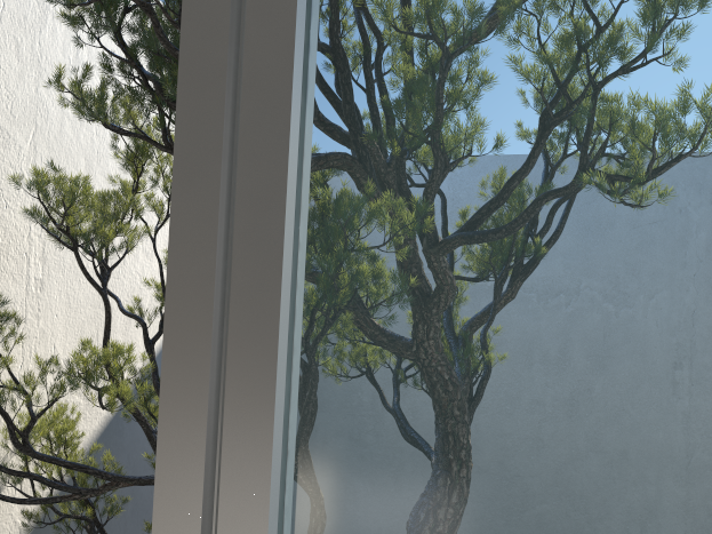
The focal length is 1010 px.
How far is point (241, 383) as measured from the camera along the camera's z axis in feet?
1.10

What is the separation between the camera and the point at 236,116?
355mm

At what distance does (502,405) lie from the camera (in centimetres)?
32

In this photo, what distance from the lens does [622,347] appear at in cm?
31

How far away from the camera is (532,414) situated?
32 centimetres

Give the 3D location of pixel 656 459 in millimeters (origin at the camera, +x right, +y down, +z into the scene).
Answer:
(93, 59, 304)

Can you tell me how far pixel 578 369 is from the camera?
0.32m

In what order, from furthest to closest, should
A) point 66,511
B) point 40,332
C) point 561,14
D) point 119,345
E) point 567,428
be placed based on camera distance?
point 40,332 > point 66,511 > point 119,345 > point 561,14 > point 567,428

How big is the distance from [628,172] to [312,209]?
4.2 inches

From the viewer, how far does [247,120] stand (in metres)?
0.35

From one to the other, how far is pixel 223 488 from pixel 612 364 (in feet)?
0.44

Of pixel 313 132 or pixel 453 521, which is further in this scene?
pixel 313 132

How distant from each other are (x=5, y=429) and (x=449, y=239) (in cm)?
343

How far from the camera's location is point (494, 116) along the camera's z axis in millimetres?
337

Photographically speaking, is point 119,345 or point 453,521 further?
point 119,345

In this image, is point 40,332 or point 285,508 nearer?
point 285,508

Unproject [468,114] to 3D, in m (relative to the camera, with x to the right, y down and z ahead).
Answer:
(0.04, -0.05, 0.34)

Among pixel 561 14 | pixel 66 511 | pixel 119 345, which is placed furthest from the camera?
pixel 66 511

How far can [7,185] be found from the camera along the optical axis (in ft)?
12.9

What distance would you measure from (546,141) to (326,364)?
103 mm

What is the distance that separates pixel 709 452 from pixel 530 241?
0.09 m

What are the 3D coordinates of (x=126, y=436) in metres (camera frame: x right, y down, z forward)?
(-1.06, 0.78, 4.69)

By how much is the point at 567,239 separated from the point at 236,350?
114 mm
